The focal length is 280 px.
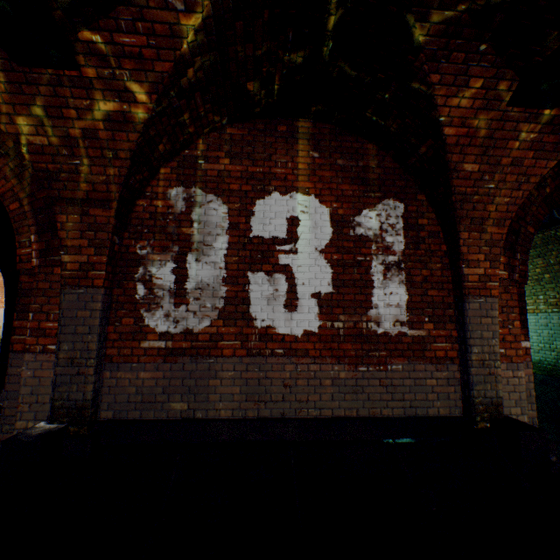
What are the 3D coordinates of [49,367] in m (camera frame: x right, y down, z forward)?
(-2.69, 1.01, 3.26)

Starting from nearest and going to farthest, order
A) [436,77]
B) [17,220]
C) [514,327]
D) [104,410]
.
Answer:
[436,77] < [104,410] < [17,220] < [514,327]

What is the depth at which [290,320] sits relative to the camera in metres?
3.66

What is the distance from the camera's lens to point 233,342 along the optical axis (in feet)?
11.7

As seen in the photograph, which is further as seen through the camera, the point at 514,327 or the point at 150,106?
the point at 514,327

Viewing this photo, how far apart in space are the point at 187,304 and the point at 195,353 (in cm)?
61

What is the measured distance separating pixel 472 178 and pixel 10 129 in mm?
5327

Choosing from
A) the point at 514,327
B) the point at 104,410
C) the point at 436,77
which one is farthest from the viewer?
the point at 514,327

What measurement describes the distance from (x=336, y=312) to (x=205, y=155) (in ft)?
9.18

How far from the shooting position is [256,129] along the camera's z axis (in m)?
3.96

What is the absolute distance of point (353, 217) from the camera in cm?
392

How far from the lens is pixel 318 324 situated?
3.69 meters

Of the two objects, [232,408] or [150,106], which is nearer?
[150,106]

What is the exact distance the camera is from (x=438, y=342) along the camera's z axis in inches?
149

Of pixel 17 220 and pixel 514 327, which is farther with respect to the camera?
pixel 514 327

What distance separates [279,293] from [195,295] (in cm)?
109

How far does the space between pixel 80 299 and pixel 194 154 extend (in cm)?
234

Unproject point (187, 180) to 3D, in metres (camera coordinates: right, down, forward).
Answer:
(-1.25, -1.34, 3.79)

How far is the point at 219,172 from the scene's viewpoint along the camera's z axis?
384 cm

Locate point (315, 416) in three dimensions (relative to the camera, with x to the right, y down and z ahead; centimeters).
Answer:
(45, 173, 354)

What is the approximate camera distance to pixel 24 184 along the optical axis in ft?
11.4

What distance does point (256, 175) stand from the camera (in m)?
3.88

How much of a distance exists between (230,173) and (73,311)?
258 centimetres
